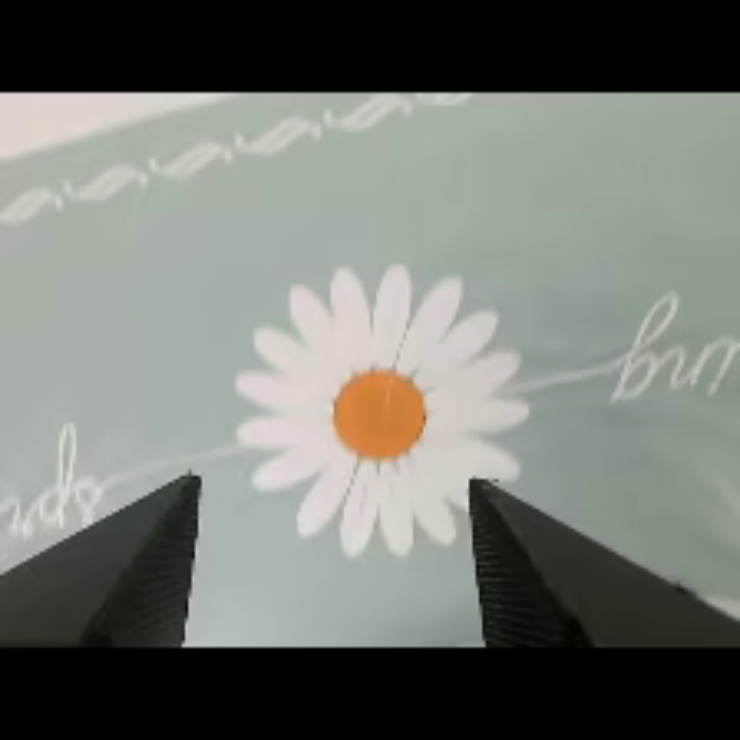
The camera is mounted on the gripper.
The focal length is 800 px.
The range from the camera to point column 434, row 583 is 349 millimeters.
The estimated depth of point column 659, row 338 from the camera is 317 millimeters.
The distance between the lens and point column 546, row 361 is 322 millimeters.
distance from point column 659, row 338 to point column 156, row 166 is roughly 210 millimeters
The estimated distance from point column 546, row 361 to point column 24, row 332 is 215 millimeters.
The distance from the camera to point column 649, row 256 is 309 millimeters.
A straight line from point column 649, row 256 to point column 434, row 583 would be 164 millimeters long.
